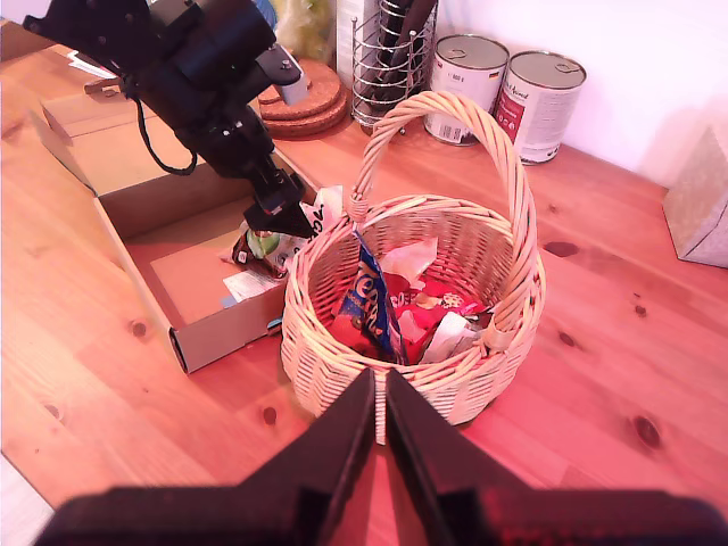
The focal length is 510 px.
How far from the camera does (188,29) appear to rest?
1.157 feet

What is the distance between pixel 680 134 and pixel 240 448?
2.118 feet

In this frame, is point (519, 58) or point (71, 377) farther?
point (519, 58)

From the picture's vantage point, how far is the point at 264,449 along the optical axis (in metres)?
0.418

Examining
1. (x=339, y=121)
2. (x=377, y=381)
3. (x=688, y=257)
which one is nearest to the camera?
(x=377, y=381)

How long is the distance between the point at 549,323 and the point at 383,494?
247 mm

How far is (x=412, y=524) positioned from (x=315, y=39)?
2.686 feet

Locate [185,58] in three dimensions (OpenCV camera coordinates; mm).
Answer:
(-127, -149, 355)

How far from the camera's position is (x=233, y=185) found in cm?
60.6

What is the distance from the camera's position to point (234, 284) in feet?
1.737

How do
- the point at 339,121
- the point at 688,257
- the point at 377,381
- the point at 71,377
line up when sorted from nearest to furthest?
the point at 377,381, the point at 71,377, the point at 688,257, the point at 339,121

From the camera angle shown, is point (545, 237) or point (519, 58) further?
point (519, 58)

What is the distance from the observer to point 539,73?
66.3 cm

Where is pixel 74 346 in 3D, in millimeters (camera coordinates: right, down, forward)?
(-270, 64, 470)

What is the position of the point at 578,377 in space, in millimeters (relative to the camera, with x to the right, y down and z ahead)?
(194, 95, 485)

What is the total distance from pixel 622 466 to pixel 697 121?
457 millimetres

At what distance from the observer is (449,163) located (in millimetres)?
712

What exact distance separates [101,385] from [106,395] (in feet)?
0.038

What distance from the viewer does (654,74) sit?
0.642 meters

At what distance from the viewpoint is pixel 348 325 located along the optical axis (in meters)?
0.405

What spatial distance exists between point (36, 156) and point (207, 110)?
41.6cm

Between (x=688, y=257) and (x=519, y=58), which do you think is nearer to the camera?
(x=688, y=257)

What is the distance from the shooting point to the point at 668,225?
2.134 feet
